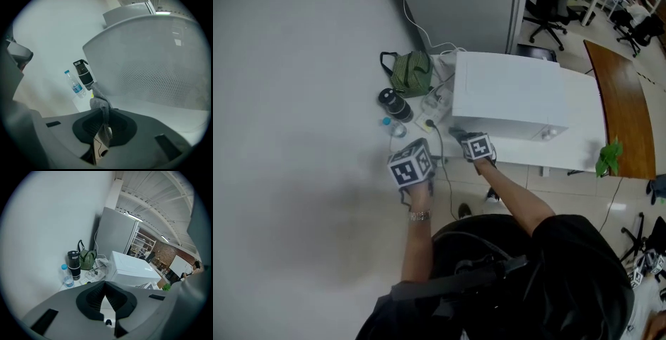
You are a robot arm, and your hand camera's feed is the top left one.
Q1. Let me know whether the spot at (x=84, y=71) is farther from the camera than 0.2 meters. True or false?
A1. True

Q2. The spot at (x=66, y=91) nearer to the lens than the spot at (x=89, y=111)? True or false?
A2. False

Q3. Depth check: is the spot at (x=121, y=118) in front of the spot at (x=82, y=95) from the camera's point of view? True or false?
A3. True

